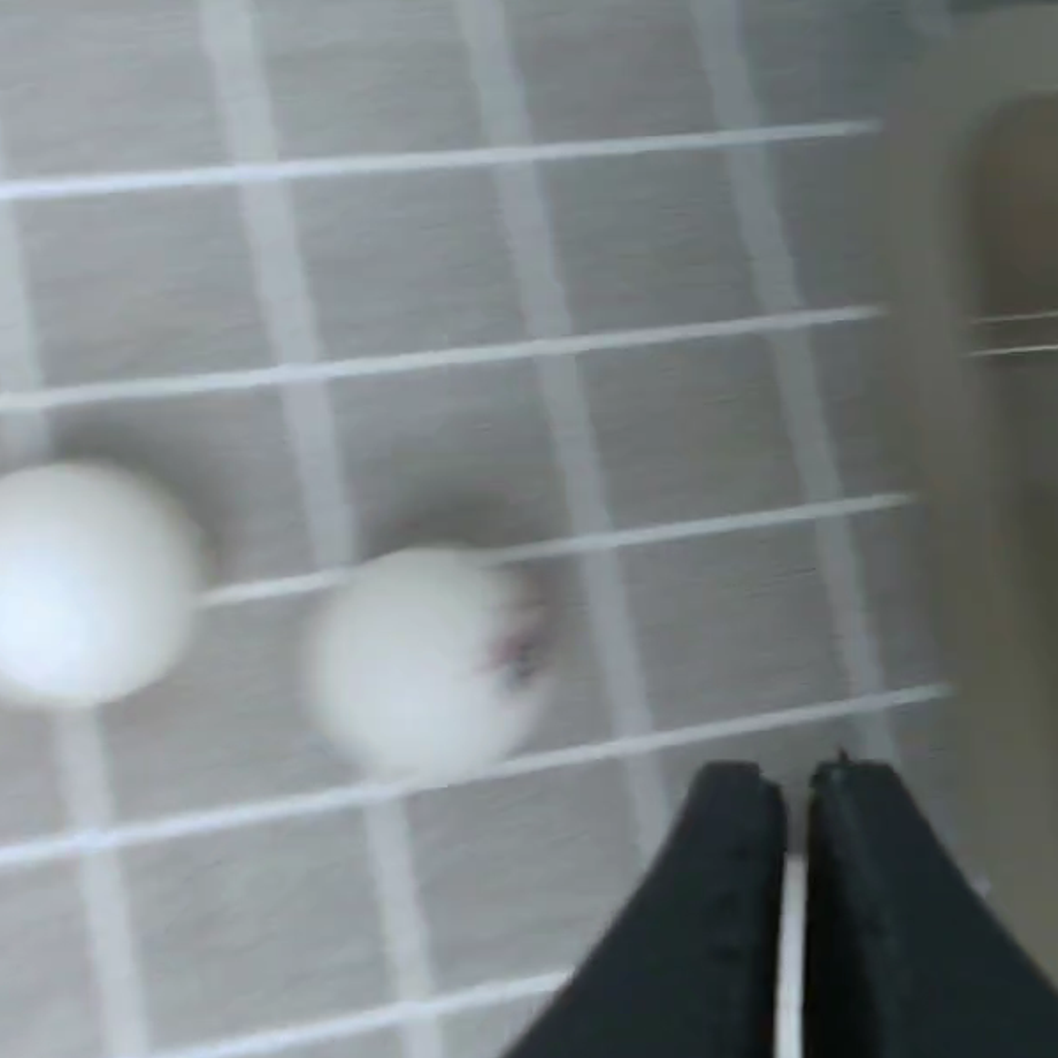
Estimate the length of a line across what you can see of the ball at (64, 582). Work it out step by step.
Real size ≈ 4.1 cm
Edges: (64, 464), (64, 706)
Apparent size = 706 − 464 = 242 px
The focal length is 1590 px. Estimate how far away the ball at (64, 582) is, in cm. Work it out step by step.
Distance from the camera = focal length × real size ÷ apparent size = 1590 × 4.1 ÷ 242 = 26.9 cm
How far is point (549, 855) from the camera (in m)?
0.288
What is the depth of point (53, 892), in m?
0.266
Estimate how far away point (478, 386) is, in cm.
29.9
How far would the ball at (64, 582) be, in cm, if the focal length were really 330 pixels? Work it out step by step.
Distance from the camera = focal length × real size ÷ apparent size = 330 × 4.1 ÷ 242 = 5.6 cm
